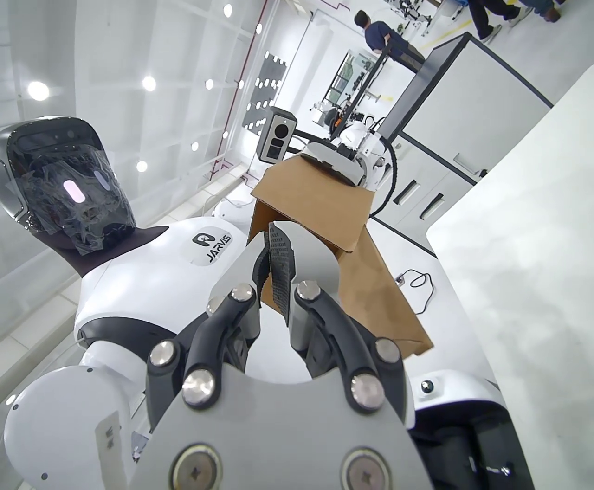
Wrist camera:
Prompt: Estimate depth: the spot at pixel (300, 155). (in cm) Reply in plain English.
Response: The camera is separated from the spot at pixel (300, 155) by 20.9cm.

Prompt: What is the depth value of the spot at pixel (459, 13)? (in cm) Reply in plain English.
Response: Seen from the camera, the spot at pixel (459, 13) lies at a depth of 369.0cm.

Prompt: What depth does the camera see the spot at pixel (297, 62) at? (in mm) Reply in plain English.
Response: The range from the camera to the spot at pixel (297, 62) is 6012mm.

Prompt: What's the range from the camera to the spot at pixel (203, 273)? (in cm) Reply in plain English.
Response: The spot at pixel (203, 273) has a depth from the camera of 32.3cm.

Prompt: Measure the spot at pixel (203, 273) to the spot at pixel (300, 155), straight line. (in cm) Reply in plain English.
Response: The straight-line distance between the spot at pixel (203, 273) and the spot at pixel (300, 155) is 21.9cm.

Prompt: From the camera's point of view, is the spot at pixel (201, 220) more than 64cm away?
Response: no

